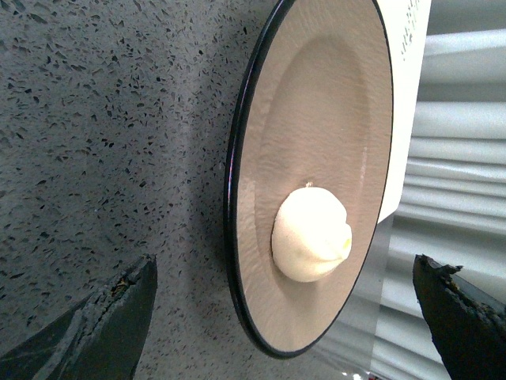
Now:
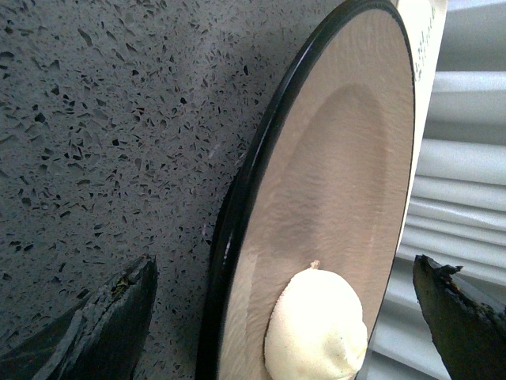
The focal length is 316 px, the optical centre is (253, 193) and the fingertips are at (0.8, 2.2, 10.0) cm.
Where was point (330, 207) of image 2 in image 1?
[320, 143]
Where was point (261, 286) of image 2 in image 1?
[264, 197]
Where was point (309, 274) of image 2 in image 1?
[302, 189]
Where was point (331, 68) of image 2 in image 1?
[304, 21]
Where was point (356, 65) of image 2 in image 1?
[329, 19]
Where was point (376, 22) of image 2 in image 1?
out of view
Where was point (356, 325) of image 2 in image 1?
[342, 226]
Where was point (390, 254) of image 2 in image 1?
[380, 191]
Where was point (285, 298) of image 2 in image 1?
[285, 204]
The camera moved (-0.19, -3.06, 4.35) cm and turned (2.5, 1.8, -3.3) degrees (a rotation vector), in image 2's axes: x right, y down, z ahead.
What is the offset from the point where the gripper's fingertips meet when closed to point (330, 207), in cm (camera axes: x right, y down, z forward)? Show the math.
Same point in image 1: (320, 143)
Lens distortion: small
Corrected for the turn = (320, 143) rotated by (-2.5, -1.8, 3.3) degrees = (312, 161)
Parallax in y = 161 - 207 = -46 px
Pixels from centre = 161 - 193 = -32 px
Depth = (focal length * move down - pixels from centre * move ahead) / parallax = (316 * (-3.06) - (-32) * 4.35) / (-46) = (-966.96 - (-139.2)) / (-46) = -827.76 / (-46) = 18.0 cm
Right of the camera = (x - centre x) * depth / focal length = (330 - 253) * 18.0 / 316 = 4.4 cm
Down from the camera = (y - centre y) * depth / focal length = (207 - 193) * 18.0 / 316 = 0.8 cm
Offset = (right, down, depth) - fingertips = (4.4, 0.8, 18.0) - (0.8, 2.2, 10.0) = (3.6, -1.4, 8.0) cm
Between the fingers? no
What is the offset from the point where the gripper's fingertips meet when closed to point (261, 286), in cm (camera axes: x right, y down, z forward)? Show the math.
Same point in image 1: (264, 197)
Lens distortion: small
Corrected for the turn = (264, 197) rotated by (-2.5, -1.8, 3.3) degrees = (253, 211)
Parallax in y = 211 - 286 = -75 px
Pixels from centre = 211 - 193 = 18 px
Depth = (focal length * move down - pixels from centre * move ahead) / parallax = (316 * (-3.06) - 18 * 4.35) / (-75) = (-966.96 - 78.3) / (-75) = -1045.26 / (-75) = 13.9 cm
Right of the camera = (x - centre x) * depth / focal length = (261 - 253) * 13.9 / 316 = 0.4 cm
Down from the camera = (y - centre y) * depth / focal length = (286 - 193) * 13.9 / 316 = 4.1 cm
Offset = (right, down, depth) - fingertips = (0.4, 4.1, 13.9) - (0.8, 2.2, 10.0) = (-0.4, 1.9, 3.9) cm
Between the fingers? no
